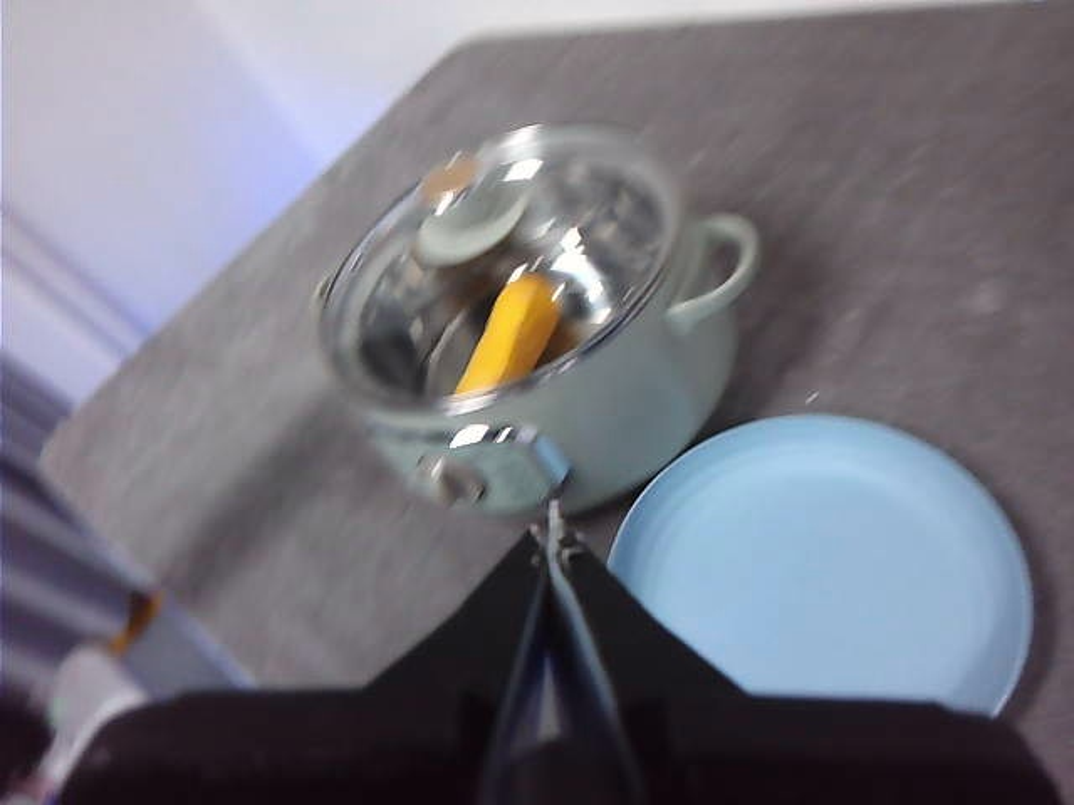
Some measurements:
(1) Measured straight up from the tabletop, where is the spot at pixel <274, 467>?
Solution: about 0.0 centimeters
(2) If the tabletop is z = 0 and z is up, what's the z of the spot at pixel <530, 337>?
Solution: about 7.4 centimeters
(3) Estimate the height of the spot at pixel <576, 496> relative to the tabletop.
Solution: about 4.5 centimeters
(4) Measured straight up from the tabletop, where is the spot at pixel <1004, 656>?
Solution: about 1.6 centimeters
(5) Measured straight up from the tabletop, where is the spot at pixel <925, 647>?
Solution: about 0.0 centimeters
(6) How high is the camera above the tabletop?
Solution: about 39.1 centimeters
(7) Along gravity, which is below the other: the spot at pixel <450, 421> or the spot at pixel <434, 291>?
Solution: the spot at pixel <434, 291>
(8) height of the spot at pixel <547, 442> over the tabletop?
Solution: about 9.6 centimeters
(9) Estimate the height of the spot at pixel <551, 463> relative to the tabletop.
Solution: about 8.3 centimeters
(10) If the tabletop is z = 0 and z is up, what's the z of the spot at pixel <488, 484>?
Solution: about 8.0 centimeters
